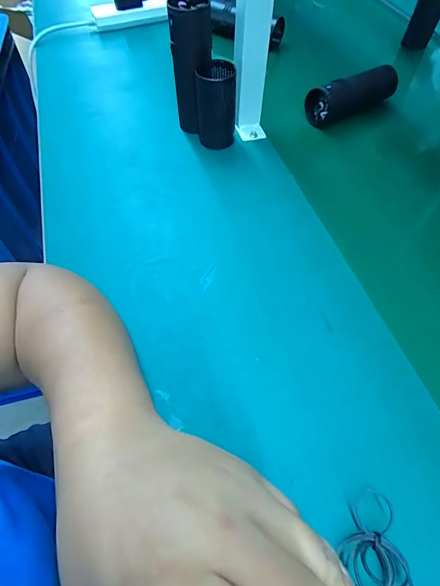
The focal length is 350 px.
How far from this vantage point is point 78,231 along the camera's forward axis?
1.466ft

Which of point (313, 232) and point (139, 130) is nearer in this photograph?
point (313, 232)

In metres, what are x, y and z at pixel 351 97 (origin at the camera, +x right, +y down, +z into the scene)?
(0.215, -0.319, 0.570)

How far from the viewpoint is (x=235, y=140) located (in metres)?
0.543

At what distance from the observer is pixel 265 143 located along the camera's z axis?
53.5 cm

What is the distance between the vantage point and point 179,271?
41.1 centimetres

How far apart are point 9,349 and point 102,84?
0.564 m

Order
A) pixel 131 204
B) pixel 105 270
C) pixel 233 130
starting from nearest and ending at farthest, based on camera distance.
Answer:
pixel 105 270
pixel 131 204
pixel 233 130

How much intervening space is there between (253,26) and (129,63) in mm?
311

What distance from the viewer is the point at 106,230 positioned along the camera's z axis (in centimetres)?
44.4

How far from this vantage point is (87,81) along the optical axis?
63.4 centimetres

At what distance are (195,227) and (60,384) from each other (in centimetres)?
29.4

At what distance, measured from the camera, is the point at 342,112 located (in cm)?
57.7

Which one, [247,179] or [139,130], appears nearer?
[247,179]

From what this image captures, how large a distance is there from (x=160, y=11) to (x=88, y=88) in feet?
0.967

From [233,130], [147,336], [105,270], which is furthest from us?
[233,130]

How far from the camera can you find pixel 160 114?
0.580m

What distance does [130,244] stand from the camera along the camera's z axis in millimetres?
431

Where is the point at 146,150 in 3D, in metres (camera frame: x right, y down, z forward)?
(-0.112, -0.217, 0.530)

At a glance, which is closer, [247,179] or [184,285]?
[184,285]

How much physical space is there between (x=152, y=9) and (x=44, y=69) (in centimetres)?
27.3

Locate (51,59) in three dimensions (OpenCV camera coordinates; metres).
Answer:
(-0.331, -0.460, 0.684)

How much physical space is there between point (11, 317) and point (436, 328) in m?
0.754
